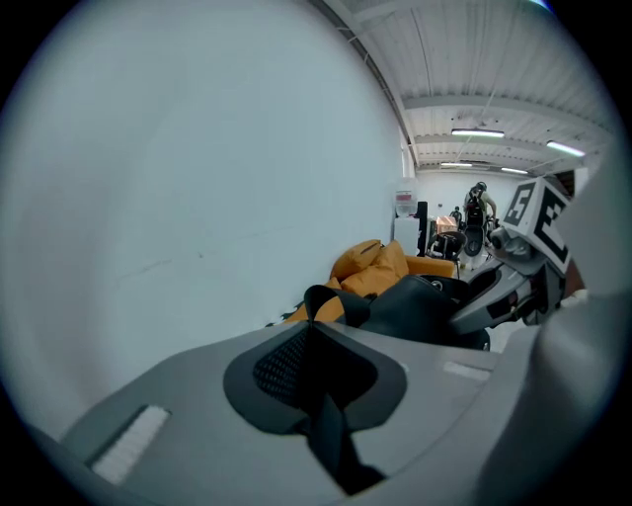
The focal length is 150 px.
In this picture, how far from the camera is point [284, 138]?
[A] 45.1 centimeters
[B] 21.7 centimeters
A
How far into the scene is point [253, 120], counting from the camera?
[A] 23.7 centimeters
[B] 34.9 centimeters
B
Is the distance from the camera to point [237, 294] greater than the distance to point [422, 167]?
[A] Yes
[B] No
B
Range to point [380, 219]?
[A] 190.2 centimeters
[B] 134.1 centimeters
B
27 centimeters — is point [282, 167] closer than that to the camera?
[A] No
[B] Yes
A
